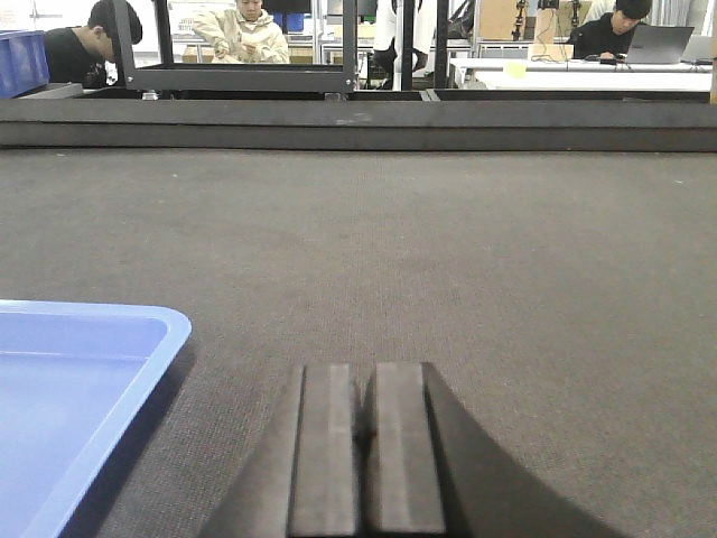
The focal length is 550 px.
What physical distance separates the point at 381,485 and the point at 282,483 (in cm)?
1.4

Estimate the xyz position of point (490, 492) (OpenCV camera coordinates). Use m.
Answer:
(0.017, 0.031, 0.072)

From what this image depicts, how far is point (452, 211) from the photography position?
0.668 metres

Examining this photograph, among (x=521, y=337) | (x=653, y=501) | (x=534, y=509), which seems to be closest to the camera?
(x=534, y=509)

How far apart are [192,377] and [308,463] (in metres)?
0.306

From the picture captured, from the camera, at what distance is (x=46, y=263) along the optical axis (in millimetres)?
530

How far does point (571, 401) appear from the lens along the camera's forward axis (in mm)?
343

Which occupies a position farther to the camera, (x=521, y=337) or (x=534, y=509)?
(x=521, y=337)

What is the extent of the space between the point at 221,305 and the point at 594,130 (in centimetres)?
69.2

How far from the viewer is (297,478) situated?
8.0 cm

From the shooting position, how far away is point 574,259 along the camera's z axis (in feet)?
1.771

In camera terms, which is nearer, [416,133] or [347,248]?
[347,248]

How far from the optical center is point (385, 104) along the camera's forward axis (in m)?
0.894

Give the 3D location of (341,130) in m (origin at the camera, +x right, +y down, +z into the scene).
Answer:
(-0.027, -0.197, 0.905)

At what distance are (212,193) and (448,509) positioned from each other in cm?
69.8

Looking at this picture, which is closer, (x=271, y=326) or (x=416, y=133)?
(x=271, y=326)

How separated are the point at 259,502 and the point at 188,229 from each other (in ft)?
1.869

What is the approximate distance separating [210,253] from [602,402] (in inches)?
14.73

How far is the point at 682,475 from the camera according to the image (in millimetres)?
288

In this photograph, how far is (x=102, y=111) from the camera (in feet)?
2.989

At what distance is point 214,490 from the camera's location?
28.2 centimetres

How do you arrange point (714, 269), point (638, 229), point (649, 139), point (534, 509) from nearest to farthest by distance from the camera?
point (534, 509)
point (714, 269)
point (638, 229)
point (649, 139)

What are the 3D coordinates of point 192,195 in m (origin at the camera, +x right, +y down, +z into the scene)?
(-0.216, -0.072, 0.723)
